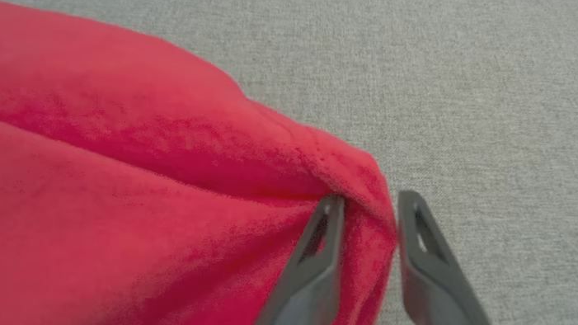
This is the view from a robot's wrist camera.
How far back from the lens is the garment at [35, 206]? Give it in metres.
about 0.123 m
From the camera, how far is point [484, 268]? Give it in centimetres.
about 13.3 cm
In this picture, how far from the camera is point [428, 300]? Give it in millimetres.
about 67 mm
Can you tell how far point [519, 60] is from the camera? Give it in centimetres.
about 20.0 cm
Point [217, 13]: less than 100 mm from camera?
nope
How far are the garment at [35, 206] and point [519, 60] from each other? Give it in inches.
about 8.5 in
